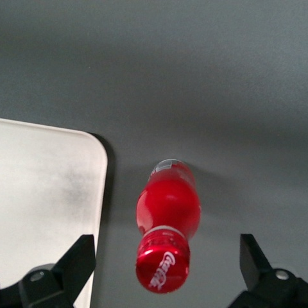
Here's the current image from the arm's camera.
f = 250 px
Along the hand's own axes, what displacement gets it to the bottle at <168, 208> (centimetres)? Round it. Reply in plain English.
The hand-frame displacement from the fingertips to the bottle at <168, 208> is 0 centimeters right, 1 centimeter up and 2 centimeters forward.
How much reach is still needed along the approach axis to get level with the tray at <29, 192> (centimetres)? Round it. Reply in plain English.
Measured along the approach axis, the fingertips are short of the tray at <29, 192> by 14 centimeters.
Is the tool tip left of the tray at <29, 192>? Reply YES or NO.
NO.
